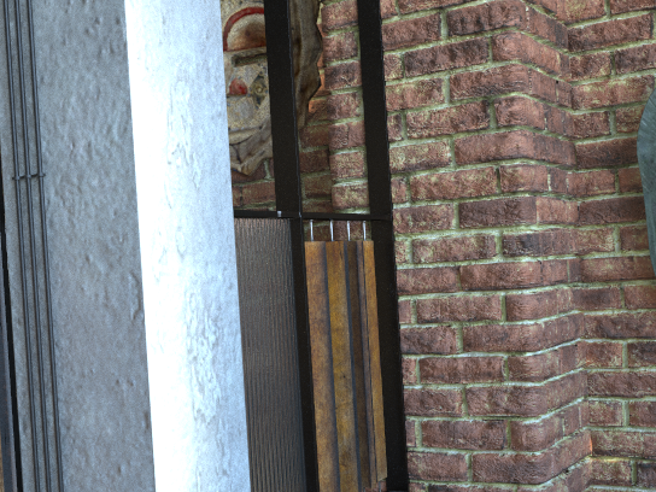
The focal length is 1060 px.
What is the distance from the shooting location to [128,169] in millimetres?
1185

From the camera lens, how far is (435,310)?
7.40ft

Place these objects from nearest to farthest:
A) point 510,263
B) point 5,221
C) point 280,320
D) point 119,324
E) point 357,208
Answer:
point 119,324 < point 5,221 < point 280,320 < point 510,263 < point 357,208

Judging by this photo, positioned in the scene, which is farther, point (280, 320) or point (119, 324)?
point (280, 320)

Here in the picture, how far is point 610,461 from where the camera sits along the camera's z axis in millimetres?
2456

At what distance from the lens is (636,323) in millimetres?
2422

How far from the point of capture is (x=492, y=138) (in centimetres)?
220

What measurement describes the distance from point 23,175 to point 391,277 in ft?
3.84

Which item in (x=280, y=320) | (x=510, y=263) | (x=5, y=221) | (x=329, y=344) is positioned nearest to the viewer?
(x=5, y=221)

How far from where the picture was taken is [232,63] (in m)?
2.82

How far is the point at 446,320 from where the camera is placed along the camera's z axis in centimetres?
224

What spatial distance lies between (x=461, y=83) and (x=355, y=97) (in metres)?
0.24

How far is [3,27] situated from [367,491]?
1.42m

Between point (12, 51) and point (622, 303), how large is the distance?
161cm

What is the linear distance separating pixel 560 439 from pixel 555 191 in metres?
0.53

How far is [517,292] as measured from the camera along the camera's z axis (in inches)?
86.1

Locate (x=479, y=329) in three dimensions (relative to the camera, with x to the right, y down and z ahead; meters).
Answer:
(0.31, 0.17, 2.21)

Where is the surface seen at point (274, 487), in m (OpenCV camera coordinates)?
(-0.09, 0.42, 1.85)

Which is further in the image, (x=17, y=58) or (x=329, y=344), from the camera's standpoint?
(x=329, y=344)

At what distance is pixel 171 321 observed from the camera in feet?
4.00

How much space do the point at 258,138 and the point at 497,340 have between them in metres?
0.96

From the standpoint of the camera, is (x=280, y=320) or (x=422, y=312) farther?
(x=422, y=312)

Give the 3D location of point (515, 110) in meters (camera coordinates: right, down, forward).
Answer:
(0.37, -0.27, 2.18)
